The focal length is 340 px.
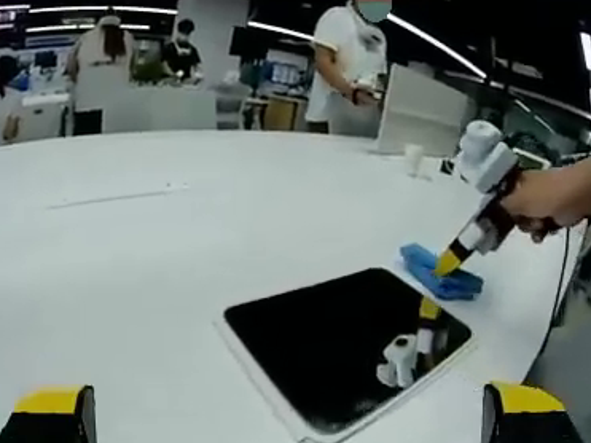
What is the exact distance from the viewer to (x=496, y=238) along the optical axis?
357 mm

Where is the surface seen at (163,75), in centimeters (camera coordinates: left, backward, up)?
(156.9, -360.6, 179.5)

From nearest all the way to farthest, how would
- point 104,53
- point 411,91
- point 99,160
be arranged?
point 99,160
point 411,91
point 104,53

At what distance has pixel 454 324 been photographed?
361 millimetres

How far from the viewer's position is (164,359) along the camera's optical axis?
0.838ft

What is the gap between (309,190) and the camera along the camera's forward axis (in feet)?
2.54

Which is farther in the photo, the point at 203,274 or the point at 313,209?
the point at 313,209

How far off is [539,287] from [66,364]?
0.73m

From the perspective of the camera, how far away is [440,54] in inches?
192.67

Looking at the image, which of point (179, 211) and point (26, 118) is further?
point (26, 118)

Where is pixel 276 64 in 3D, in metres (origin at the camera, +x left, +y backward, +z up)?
(0.293, -5.150, 2.593)

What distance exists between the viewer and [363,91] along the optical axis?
156.2cm

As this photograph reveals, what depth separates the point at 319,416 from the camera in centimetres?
22.5

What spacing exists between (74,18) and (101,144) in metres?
4.58

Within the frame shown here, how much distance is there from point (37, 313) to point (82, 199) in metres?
0.33

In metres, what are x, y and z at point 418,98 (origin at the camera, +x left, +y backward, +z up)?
(-0.570, -1.432, 0.582)

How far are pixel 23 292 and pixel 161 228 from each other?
0.764 ft

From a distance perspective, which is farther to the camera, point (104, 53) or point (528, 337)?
point (104, 53)

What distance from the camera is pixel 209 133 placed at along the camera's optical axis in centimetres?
132.2

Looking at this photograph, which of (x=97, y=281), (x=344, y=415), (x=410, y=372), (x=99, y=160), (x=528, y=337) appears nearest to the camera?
(x=344, y=415)

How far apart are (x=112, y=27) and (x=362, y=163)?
7.218 feet

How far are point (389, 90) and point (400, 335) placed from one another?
122.1cm

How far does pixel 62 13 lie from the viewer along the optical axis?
11.040 feet
